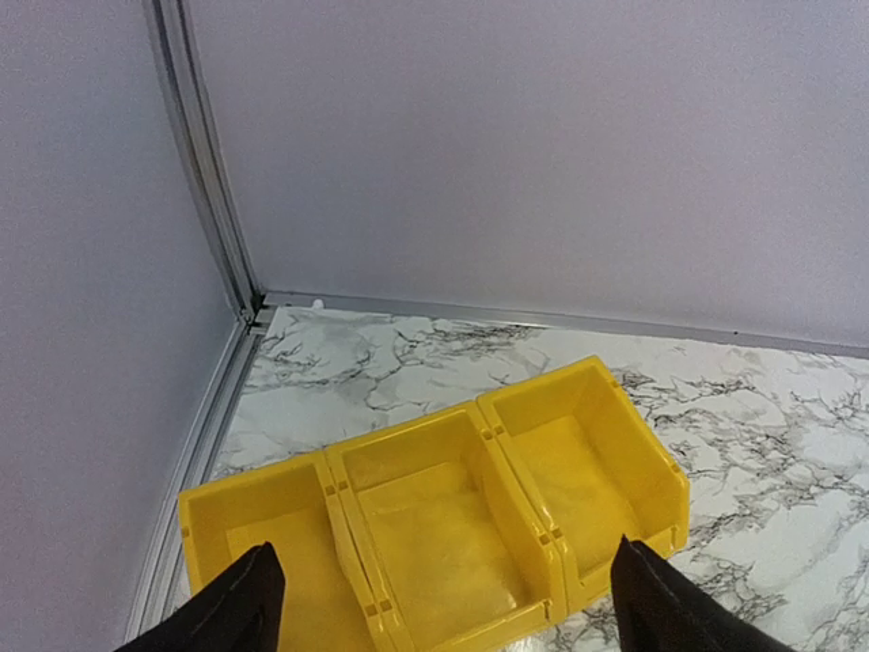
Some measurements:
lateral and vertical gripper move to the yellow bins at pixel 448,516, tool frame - 3 mm to the right and 203 mm down.
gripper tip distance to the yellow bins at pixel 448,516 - 289 mm.
